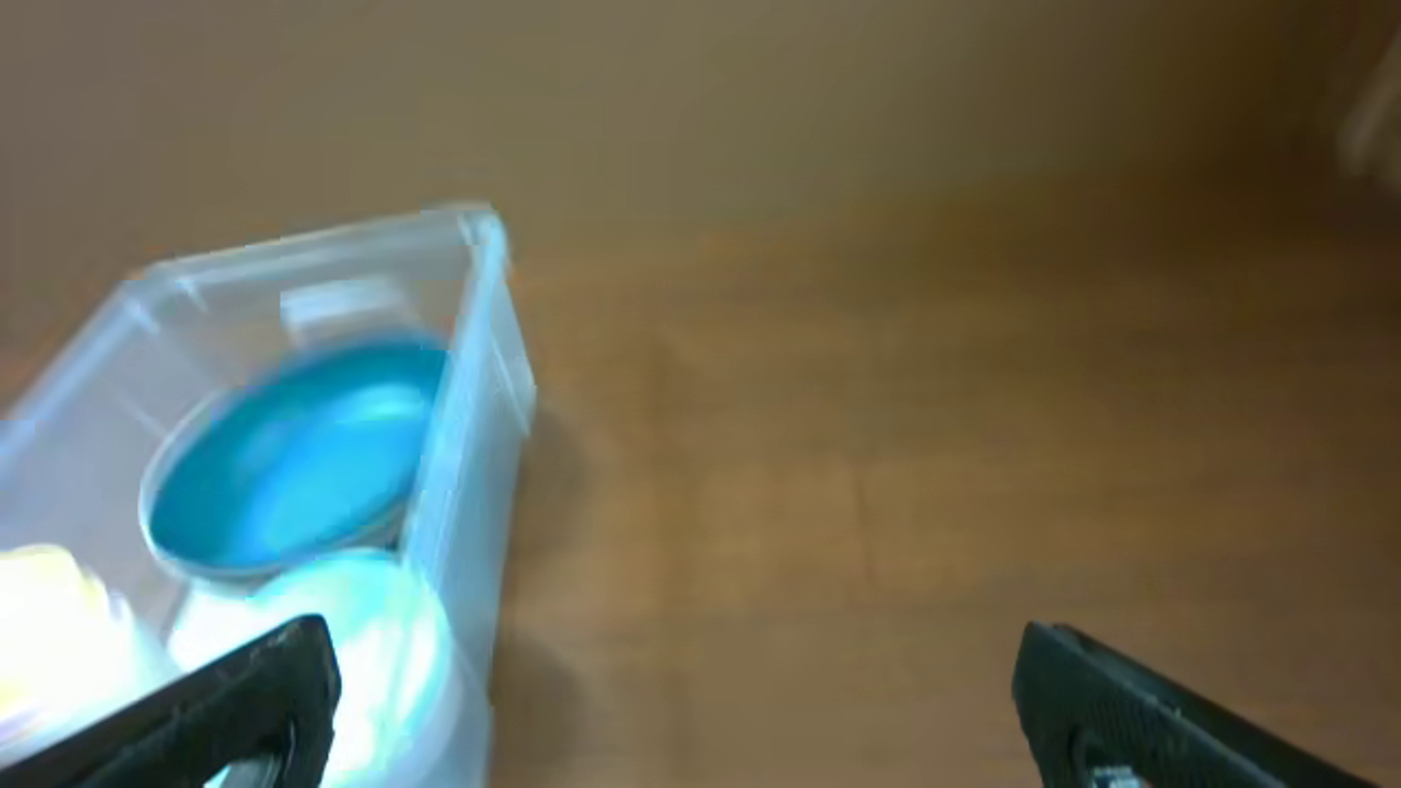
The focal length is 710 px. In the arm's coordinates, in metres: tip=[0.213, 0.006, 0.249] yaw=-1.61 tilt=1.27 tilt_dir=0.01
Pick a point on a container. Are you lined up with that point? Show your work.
Container: pixel (476, 375)
Spot straight below the gripper: below the image
Error right in the image ≈ -0.139 m
Error up in the image ≈ 0.239 m
Image right, in the arm's axes = (cos(yaw), sin(yaw)) = (cos(-1.61), sin(-1.61)) = (-0.039, -0.999)
Image up, in the arm's axes = (-sin(yaw), cos(yaw)) = (0.999, -0.039)
Move = error right * image right + error up * image up = -0.139 * (-0.039, -0.999) + 0.239 * (0.999, -0.039) = (0.244, 0.130) m
New position = tip + move = (0.213, 0.006) + (0.244, 0.130) = (0.457, 0.136) m
Length of the move = sqrt(0.244^2 + 0.130^2) = 0.276 m
Lined up (within 0.02 m)? 0.276 >= 0.02, so no
